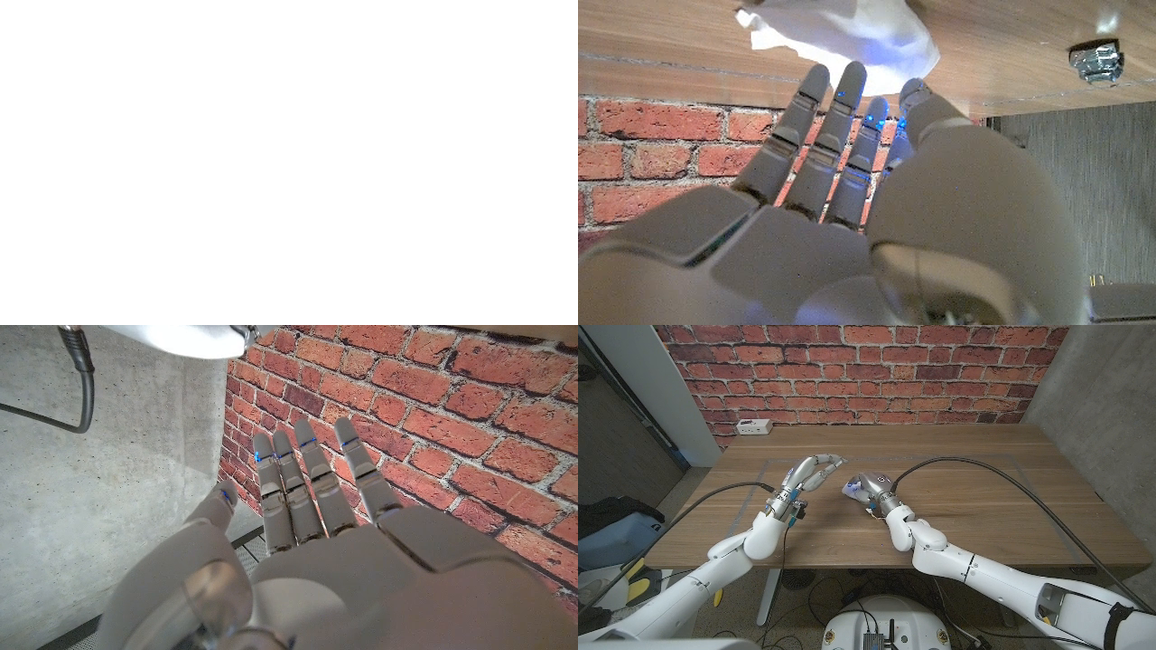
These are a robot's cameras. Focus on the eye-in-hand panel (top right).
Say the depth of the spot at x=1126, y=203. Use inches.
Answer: Around 55.3 in
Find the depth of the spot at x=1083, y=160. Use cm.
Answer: Around 156.1 cm
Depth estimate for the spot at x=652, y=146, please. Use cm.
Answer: Around 46.6 cm
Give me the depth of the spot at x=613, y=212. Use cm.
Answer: Around 44.4 cm
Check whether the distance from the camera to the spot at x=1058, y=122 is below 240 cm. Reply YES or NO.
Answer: YES
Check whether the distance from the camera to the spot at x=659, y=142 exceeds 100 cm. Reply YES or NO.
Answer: NO
